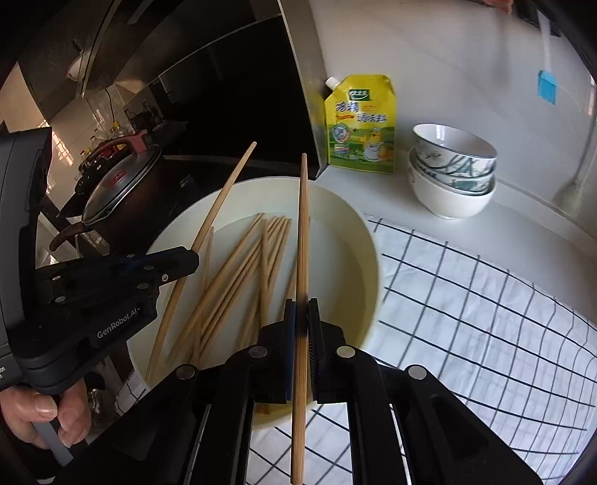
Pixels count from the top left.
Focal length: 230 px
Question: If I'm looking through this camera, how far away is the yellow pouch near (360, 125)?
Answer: ~33.8 cm.

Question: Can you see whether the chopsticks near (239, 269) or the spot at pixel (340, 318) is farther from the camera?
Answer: The chopsticks near (239, 269).

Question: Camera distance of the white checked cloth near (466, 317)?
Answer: ~20.4 cm.

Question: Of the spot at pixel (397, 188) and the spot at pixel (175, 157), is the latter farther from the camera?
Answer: Yes.

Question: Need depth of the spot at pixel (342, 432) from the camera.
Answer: ~17.1 cm.

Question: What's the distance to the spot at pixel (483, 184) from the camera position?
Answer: ~20.1 cm.

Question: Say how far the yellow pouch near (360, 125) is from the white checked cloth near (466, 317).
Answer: ~33.3 cm.

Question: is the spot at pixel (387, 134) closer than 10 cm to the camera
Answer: No.

